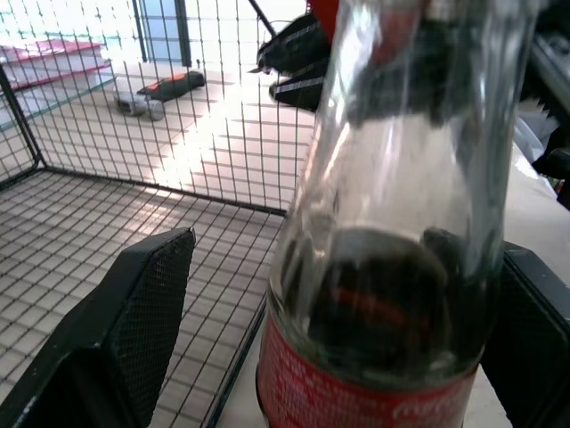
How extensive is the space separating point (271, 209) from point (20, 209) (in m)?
0.222

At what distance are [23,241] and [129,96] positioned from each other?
31.0cm

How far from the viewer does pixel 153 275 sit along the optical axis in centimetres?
7.2

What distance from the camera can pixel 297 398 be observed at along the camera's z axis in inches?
2.79

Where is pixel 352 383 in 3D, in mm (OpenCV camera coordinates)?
(12, 31, 64)

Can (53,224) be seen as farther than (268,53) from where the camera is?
Yes

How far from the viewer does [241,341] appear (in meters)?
0.207

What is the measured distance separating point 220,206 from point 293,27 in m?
0.212

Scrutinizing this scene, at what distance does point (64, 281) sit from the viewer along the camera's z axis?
9.43 inches

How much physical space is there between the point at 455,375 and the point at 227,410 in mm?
143

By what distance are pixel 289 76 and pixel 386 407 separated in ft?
0.394

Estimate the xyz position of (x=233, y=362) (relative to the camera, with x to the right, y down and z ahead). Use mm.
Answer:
(-29, 82, 195)

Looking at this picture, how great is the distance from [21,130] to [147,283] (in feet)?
1.387

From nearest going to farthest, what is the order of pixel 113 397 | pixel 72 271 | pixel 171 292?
pixel 113 397
pixel 171 292
pixel 72 271

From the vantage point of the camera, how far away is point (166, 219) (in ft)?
0.992

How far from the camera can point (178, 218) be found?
0.305 metres

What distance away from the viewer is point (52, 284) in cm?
23.6

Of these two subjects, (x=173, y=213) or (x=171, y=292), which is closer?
(x=171, y=292)

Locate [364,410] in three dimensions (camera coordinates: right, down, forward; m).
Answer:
(0.014, 0.036, 0.063)

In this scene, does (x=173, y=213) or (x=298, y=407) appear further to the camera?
(x=173, y=213)

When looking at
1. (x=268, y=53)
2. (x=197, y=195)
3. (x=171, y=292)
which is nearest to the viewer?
(x=171, y=292)

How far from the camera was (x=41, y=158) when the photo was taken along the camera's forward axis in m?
0.377

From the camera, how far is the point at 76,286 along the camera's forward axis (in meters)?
0.236
